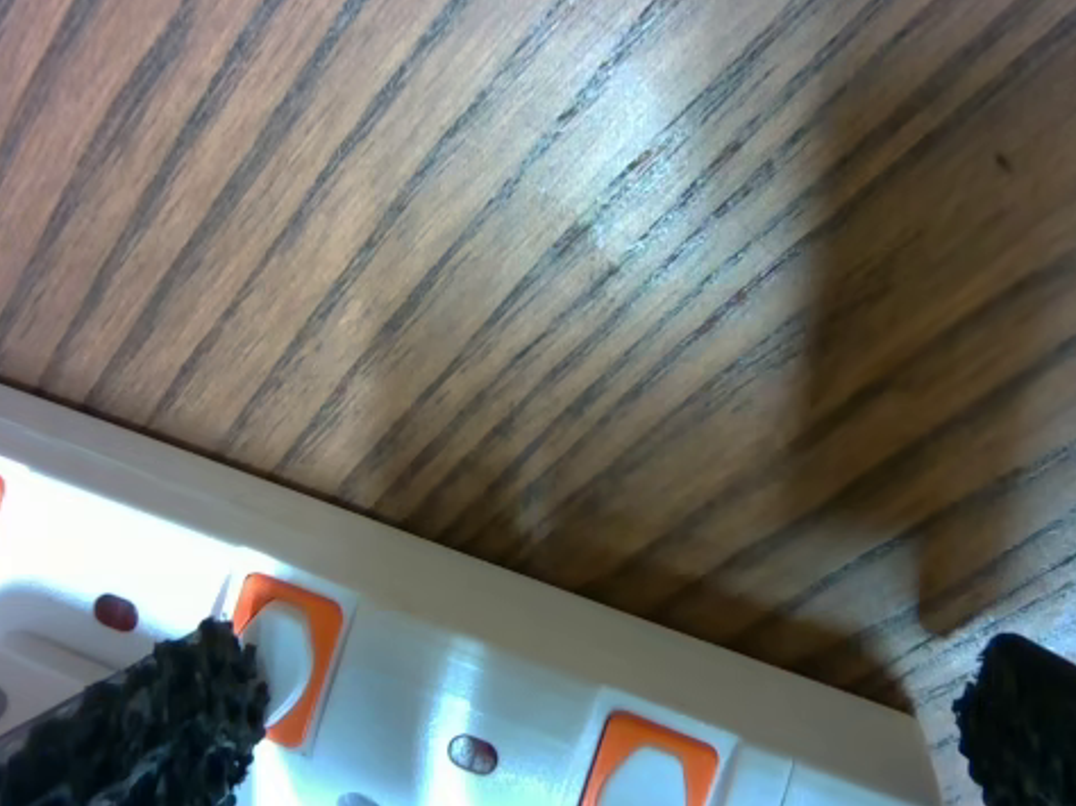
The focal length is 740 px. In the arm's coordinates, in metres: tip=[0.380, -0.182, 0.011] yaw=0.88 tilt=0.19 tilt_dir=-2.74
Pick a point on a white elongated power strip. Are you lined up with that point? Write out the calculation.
White elongated power strip: pixel (475, 689)
Going straight down, the gripper lands at: (624, 656)
Error right in the image ≈ -0.018 m
Error up in the image ≈ -0.003 m
Image right, in the arm's axes = (cos(yaw), sin(yaw)) = (cos(0.88), sin(0.88)) = (0.637, 0.771)
Image up, in the arm's axes = (-sin(yaw), cos(yaw)) = (-0.771, 0.637)
Move = error right · image right + error up · image up = -0.018 · (0.637, 0.771) + (-0.003) · (-0.771, 0.637) = (-0.009, -0.016) m
New position = tip + move = (0.380, -0.182) + (-0.009, -0.016) = (0.371, -0.198) m
Distance to move = √((-0.009)² + (-0.016)²) = 0.018 m
Lined up (within 0.02 m)? 0.018 < 0.02, so yes
